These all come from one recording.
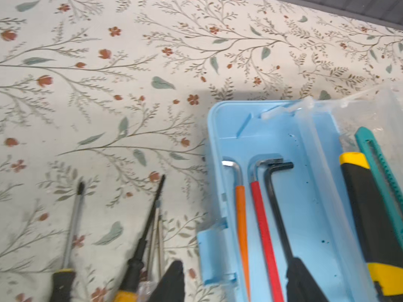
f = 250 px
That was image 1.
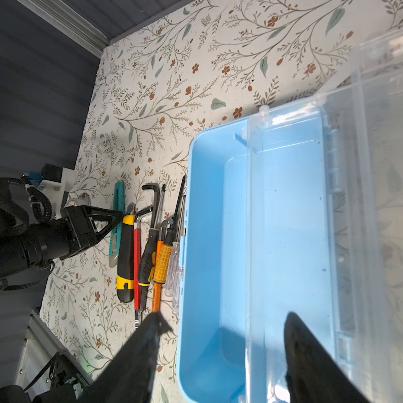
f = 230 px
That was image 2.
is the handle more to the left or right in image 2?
left

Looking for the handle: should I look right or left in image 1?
right

